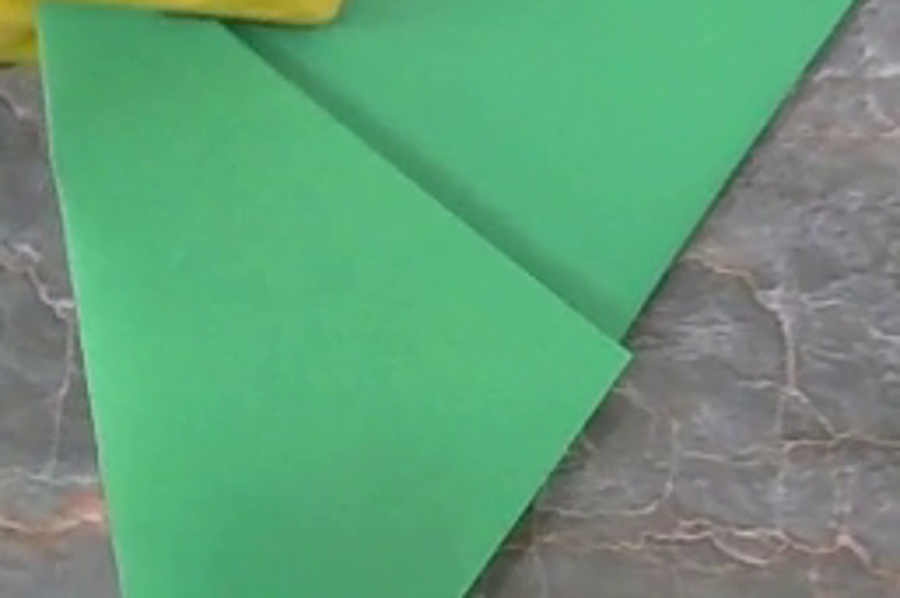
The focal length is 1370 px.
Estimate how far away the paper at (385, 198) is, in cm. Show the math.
True size ~ 7.7 cm
Opposite edges: (113, 10), (625, 365)
Size in the image = sqrt((625 - 113)**2 + (365 - 10)**2) = 623 px
Depth = focal length * true size / size in the image = 1370 * 7.7 / 623 = 16.9 cm
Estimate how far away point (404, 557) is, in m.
0.168
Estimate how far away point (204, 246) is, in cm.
16.0
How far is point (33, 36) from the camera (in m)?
0.157
